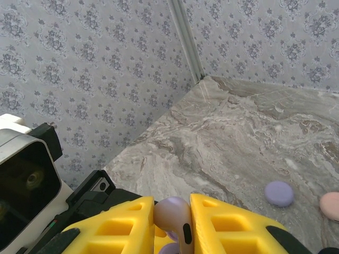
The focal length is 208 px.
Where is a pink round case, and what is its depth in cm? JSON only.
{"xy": [331, 205], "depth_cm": 33.4}
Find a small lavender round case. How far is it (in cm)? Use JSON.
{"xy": [279, 194], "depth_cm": 37.6}
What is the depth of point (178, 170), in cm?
52.8
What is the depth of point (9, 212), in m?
0.090
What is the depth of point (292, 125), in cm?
50.0
